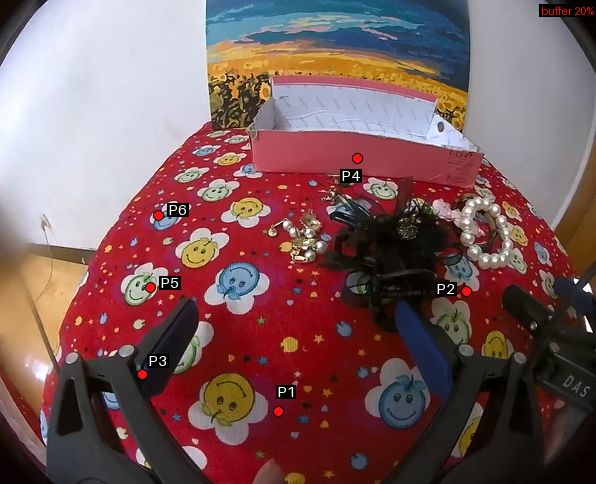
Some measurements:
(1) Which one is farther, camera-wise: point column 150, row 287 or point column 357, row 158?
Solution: point column 357, row 158
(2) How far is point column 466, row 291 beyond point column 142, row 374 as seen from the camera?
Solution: 7.0 cm
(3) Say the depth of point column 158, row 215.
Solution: 18.6 cm
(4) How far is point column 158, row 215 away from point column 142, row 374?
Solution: 16.7 cm
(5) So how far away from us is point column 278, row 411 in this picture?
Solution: 8.5 cm
